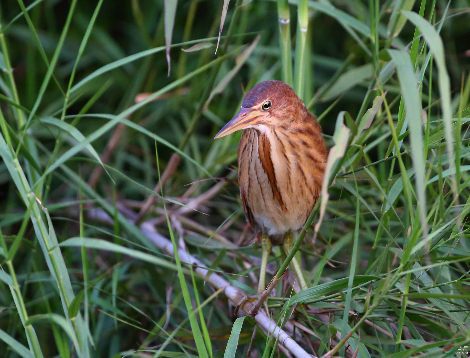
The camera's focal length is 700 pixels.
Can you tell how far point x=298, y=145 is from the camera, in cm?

about 83.9cm

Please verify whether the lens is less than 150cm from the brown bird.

yes

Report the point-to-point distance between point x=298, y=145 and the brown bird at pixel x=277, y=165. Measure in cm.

about 3.5cm

